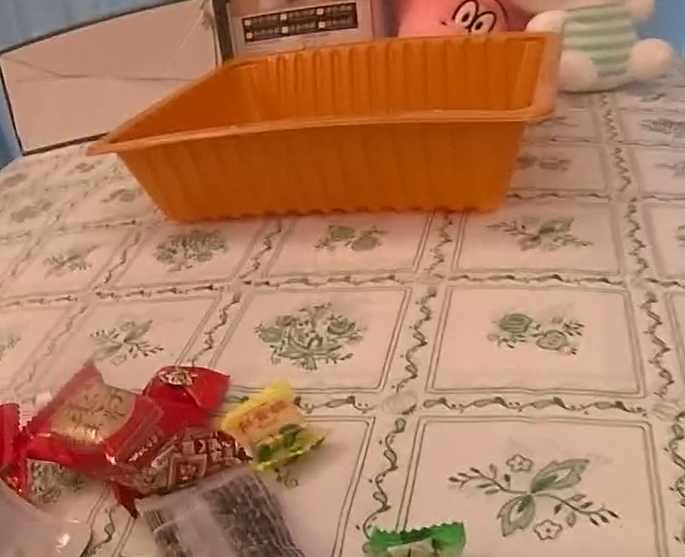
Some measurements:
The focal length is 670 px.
Pick the farther one: the spot at pixel (304, 87) or the spot at pixel (592, 297).
spot at pixel (304, 87)

Estimate how far from the lens the spot at pixel (636, 524) is. Use cm.
18.5

Please compare the spot at pixel (242, 142) and the spot at pixel (296, 363) and say which is nearer to the camera.
spot at pixel (296, 363)

